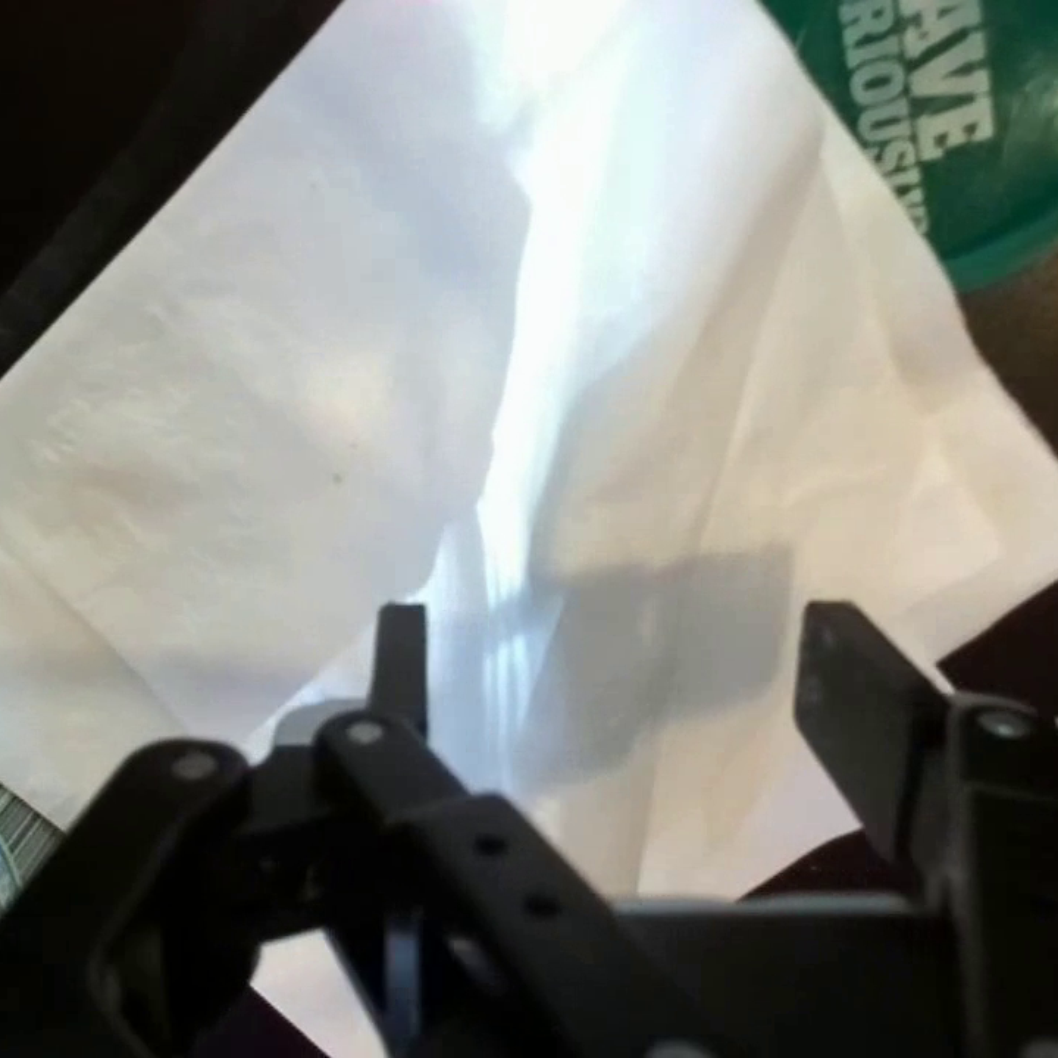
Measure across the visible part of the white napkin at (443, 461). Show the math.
Actual span ≈ 18.5 cm
Edge pixels: (165, 208), (845, 828)
Apparent span = sqrt((845 - 165)^2 + (828 - 208)^2) = 920 px
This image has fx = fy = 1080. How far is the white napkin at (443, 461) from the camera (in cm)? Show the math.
Distance = focal length * actual span / apparent span = 1080 * 18.5 / 920 = 21.7 cm
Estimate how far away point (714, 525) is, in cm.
20.9
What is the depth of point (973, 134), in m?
0.182
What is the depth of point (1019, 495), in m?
0.202
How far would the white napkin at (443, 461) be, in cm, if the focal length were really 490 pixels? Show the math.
Distance = focal length * actual span / apparent span = 490 * 18.5 / 920 = 9.9 cm
